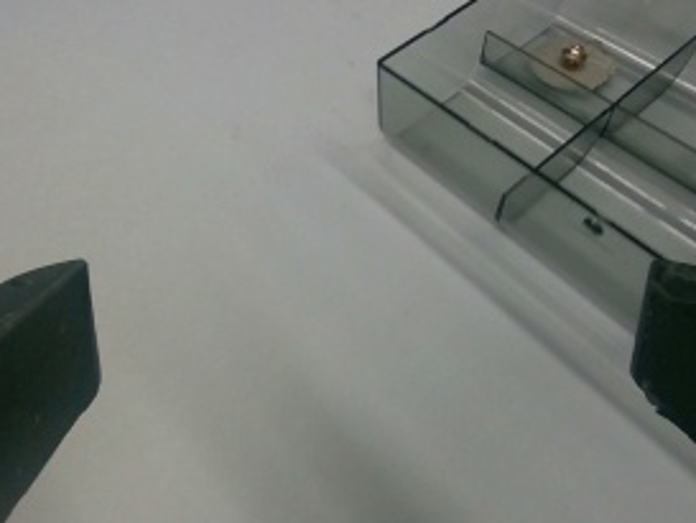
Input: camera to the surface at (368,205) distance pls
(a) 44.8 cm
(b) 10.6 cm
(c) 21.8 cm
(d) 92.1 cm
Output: c
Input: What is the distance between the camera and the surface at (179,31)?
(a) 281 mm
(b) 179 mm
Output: a
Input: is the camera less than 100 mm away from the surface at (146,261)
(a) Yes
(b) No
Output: b
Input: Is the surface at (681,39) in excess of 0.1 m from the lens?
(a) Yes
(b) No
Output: a
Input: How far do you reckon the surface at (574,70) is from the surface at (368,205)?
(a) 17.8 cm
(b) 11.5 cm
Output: b
